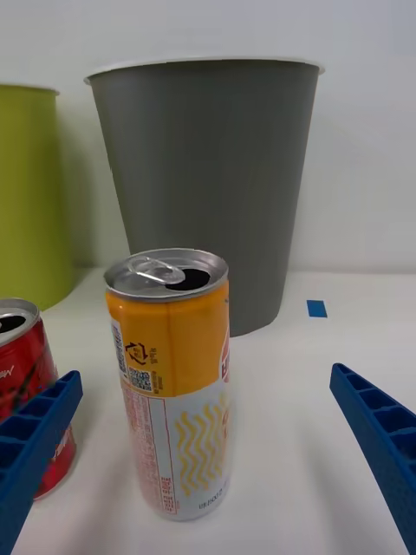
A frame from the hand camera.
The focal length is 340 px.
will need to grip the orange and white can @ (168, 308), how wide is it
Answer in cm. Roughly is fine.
Approximately 5 cm
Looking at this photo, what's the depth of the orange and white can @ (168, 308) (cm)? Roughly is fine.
Approximately 12 cm
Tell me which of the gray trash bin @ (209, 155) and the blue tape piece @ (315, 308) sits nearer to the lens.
The gray trash bin
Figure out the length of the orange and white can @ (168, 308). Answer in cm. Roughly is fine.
Approximately 14 cm
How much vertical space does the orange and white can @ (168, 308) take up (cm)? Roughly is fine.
Approximately 13 cm
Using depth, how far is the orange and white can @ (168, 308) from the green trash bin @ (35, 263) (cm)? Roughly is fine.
Approximately 30 cm
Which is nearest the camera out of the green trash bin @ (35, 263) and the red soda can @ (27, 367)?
The red soda can
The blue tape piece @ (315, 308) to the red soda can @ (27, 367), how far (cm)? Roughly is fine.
Approximately 30 cm
